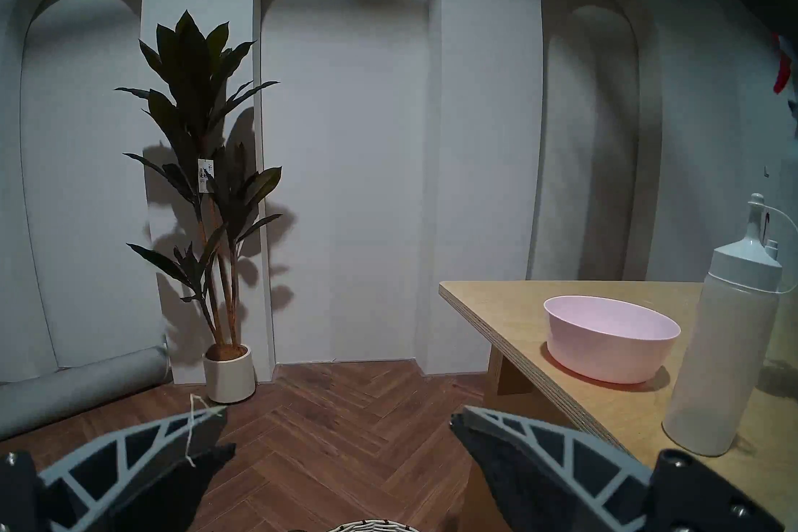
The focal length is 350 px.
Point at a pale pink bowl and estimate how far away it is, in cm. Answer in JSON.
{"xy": [613, 341], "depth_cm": 24.4}
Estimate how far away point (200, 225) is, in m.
1.396
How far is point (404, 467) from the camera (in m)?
1.186
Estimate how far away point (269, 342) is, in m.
1.756
